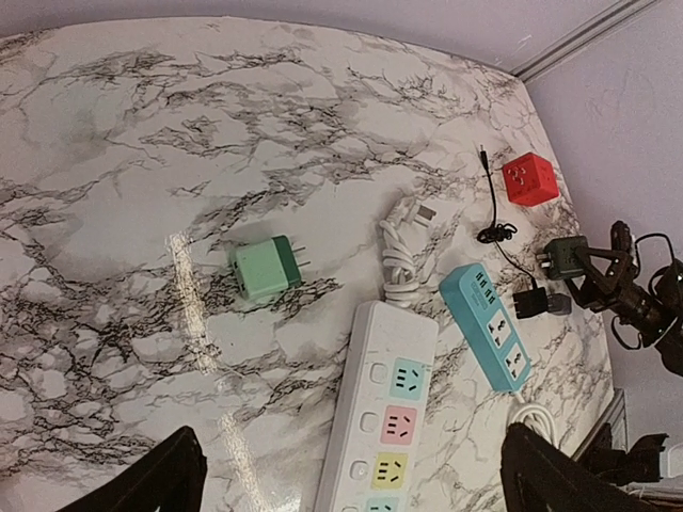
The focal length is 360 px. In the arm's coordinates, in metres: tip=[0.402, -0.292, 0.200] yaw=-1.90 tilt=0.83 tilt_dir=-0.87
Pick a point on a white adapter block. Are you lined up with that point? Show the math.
White adapter block: pixel (370, 456)
Where the gripper would land if lowered straight down: (229, 389)
Error right in the image ≈ 0.109 m
Error up in the image ≈ -0.058 m
Image right, in the arm's axes = (cos(yaw), sin(yaw)) = (cos(-1.90), sin(-1.90)) = (-0.323, -0.946)
Image up, in the arm's axes = (-sin(yaw), cos(yaw)) = (0.946, -0.323)
Move = error right · image right + error up · image up = 0.109 · (-0.323, -0.946) + (-0.058) · (0.946, -0.323) = (-0.090, -0.084) m
Target = tip + move = (0.402, -0.292) + (-0.090, -0.084) = (0.312, -0.376) m
Distance to move = √((-0.090)² + (-0.084)²) = 0.123 m
Lined up (within 0.02 m)? 0.123 ≥ 0.02, so no
